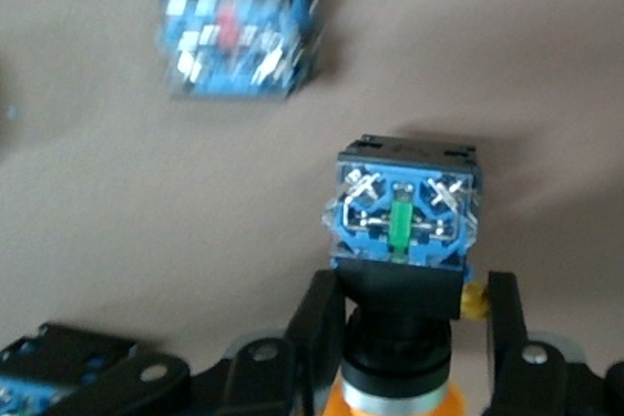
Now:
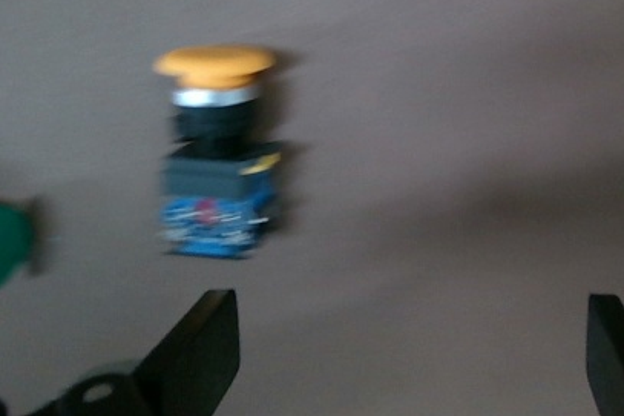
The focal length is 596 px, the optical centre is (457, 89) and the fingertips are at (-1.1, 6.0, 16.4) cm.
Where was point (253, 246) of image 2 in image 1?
[288, 89]
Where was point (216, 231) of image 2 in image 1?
[239, 56]
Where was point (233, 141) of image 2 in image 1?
out of view
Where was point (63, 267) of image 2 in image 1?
[24, 153]
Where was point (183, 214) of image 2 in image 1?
[190, 34]
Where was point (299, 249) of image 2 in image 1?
[349, 100]
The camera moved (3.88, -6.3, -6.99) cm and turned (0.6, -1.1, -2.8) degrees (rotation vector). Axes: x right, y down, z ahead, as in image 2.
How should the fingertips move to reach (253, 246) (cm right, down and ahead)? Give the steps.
In image 1: (288, 89)
Lens distortion: small
Without the rotation = (288, 89) rotated by (-0.6, 1.1, 2.8) degrees = (300, 87)
Parallax in y = 87 − 246 = -159 px
Pixels from centre = 87 − 89 = -2 px
Depth = (focal length × move down − pixels from centre × move ahead) / parallax = (596 × (-6.3) − (-2) × (-6.99)) / (-159) = (-3754.8 − 13.98) / (-159) = -3768.78 / (-159) = 23.7 cm
Right of the camera = (x − centre x) × depth / focal length = (253 − 457) × 23.7 / 596 = -8.1 cm
Down from the camera = (y − centre y) × depth / focal length = (246 − 89) × 23.7 / 596 = 6.2 cm
From the fingertips = (right, down, depth) − fingertips = (-8.1, 6.2, 23.7) − (-1.1, 6.0, 16.4) = (-7.0, 0.2, 7.3) cm
Between the fingers? no
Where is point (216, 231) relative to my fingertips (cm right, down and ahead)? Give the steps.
In image 1: (239, 56)
Lens distortion: small
Without the rotation = (239, 56) rotated by (-0.6, 1.1, 2.8) degrees = (254, 52)
Parallax in y = 52 − 231 = -179 px
Pixels from centre = 52 − 89 = -37 px
Depth = (focal length × move down − pixels from centre × move ahead) / parallax = (596 × (-6.3) − (-37) × (-6.99)) / (-179) = (-3754.8 − 258.63) / (-179) = -4013.43 / (-179) = 22.4 cm
Right of the camera = (x − centre x) × depth / focal length = (216 − 457) × 22.4 / 596 = -9.1 cm
Down from the camera = (y − centre y) × depth / focal length = (231 − 89) × 22.4 / 596 = 5.3 cm
From the fingertips = (right, down, depth) − fingertips = (-9.1, 5.3, 22.4) − (-1.1, 6.0, 16.4) = (-8.0, -0.7, 6.0) cm
Between the fingers? no
